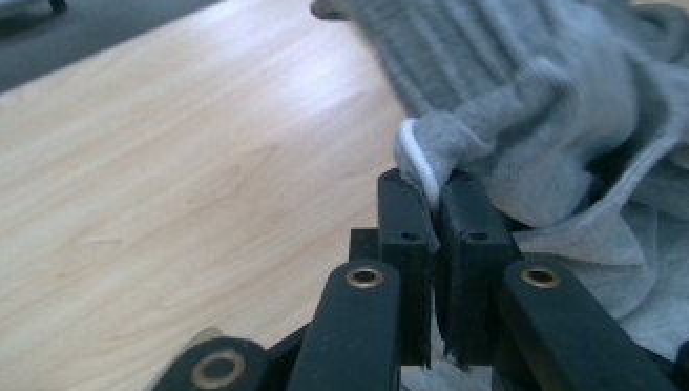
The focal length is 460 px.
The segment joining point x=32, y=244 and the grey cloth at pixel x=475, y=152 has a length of 0.248 m.
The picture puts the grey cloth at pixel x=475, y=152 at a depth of 0.107 m.
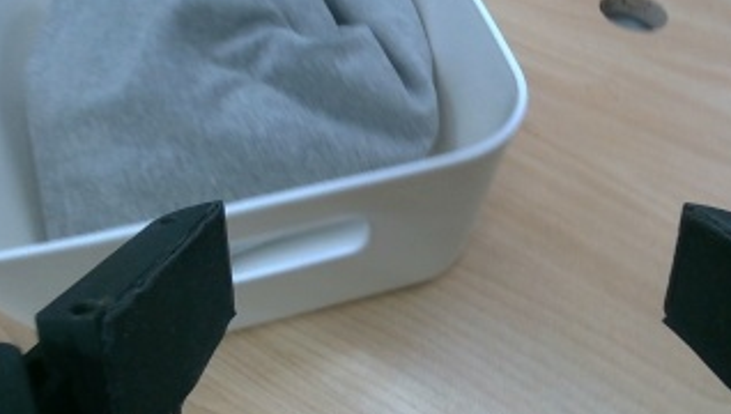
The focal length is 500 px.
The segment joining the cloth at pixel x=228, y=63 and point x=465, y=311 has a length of 0.150 m.
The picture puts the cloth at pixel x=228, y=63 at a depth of 0.218 m.
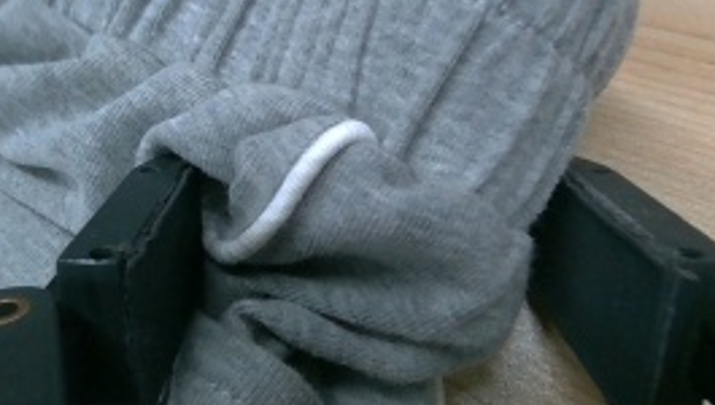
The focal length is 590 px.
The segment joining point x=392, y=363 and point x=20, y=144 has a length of 0.075 m.
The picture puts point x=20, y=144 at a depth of 0.100 m.
